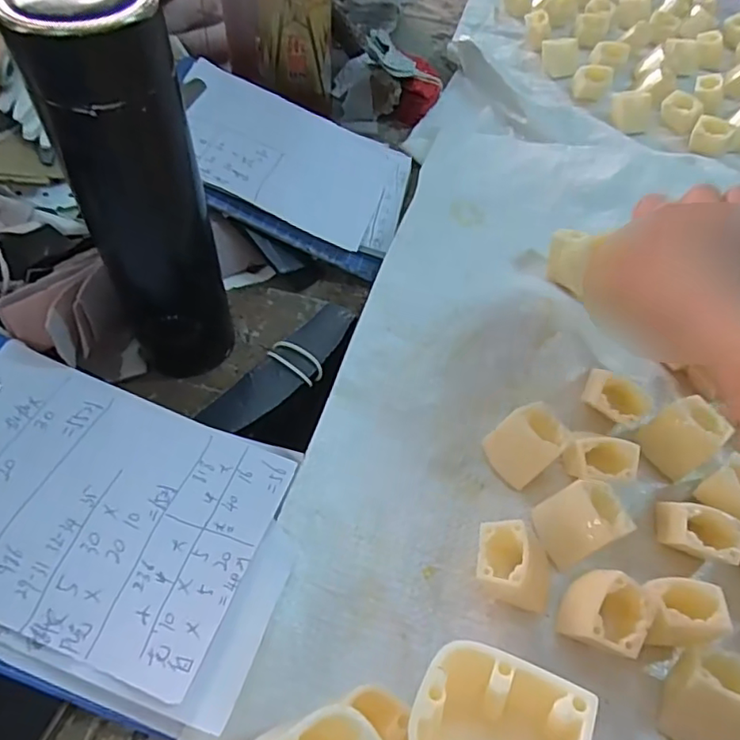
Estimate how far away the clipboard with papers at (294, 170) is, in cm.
47.3
